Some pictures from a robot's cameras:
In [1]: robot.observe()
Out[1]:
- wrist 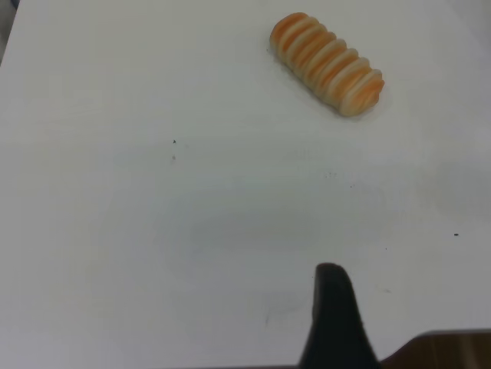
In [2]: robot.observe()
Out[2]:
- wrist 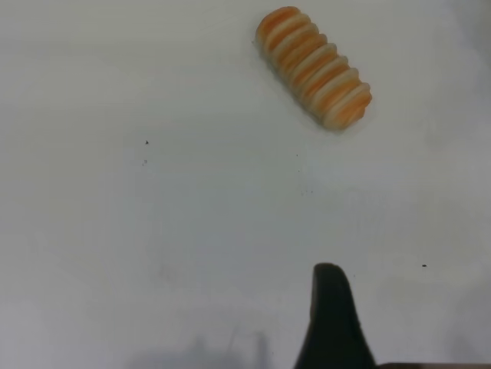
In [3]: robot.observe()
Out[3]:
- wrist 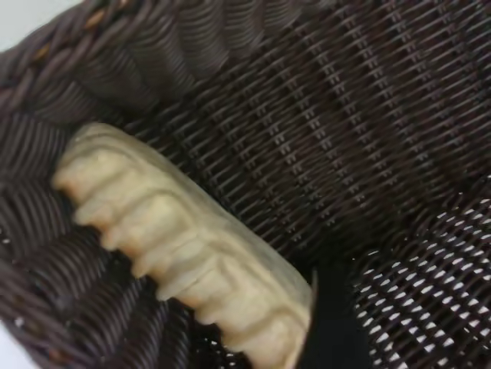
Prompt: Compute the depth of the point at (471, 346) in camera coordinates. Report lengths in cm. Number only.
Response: 9

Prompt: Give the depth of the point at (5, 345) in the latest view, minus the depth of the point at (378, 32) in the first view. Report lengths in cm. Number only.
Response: -31

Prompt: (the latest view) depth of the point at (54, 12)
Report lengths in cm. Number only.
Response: 24

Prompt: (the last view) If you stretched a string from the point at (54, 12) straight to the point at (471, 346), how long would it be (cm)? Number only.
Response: 24

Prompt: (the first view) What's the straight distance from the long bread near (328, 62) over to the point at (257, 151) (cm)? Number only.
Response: 12

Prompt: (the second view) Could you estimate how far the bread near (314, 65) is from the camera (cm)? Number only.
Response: 47

